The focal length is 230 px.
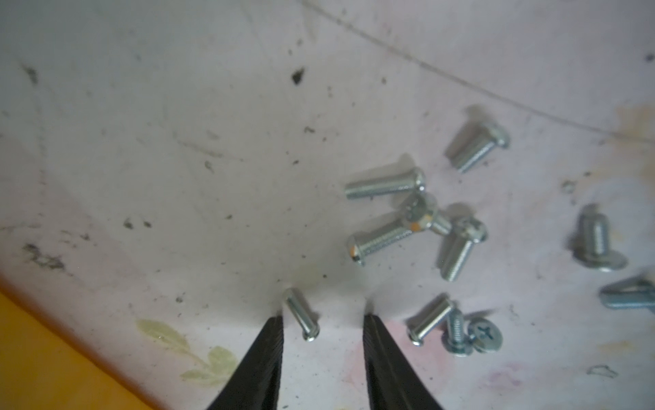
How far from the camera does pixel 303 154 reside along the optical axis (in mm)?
65

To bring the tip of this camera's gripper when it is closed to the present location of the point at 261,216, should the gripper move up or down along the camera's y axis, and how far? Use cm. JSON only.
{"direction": "up", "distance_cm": 4.6}

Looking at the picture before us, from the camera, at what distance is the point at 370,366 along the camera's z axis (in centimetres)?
8.5

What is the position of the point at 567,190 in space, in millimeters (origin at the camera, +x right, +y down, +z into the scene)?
(75, -3, 70)

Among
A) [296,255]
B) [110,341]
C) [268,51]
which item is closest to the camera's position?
[268,51]

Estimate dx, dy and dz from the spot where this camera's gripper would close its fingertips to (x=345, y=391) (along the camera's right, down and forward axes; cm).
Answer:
(1.2, 4.4, 2.6)

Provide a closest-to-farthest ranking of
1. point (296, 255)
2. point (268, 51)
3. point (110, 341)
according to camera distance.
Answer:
point (268, 51), point (296, 255), point (110, 341)

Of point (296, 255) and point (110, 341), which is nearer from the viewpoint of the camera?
point (296, 255)

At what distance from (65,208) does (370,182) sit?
96mm

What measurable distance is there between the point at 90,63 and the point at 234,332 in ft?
0.319

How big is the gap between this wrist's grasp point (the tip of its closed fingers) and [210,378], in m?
0.069

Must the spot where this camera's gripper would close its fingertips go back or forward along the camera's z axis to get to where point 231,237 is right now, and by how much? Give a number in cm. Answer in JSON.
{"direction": "back", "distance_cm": 1.7}

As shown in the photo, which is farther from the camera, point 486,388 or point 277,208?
point 486,388

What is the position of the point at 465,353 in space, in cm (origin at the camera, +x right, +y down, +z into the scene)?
(5.7, 5.8, 9.3)

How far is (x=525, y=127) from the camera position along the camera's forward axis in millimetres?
62

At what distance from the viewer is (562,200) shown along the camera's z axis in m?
0.072

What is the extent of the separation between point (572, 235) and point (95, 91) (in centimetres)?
14.8

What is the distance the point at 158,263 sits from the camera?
0.272ft

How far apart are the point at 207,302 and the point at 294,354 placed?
0.046 m

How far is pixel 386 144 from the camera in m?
0.064

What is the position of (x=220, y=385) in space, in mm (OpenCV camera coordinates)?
(-53, 89, 119)

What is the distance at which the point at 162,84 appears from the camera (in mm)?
57

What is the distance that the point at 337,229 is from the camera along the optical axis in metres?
0.076

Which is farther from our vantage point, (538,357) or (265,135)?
(538,357)

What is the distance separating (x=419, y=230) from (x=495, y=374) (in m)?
0.100

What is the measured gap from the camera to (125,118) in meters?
0.061

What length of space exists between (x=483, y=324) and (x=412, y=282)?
0.123 ft
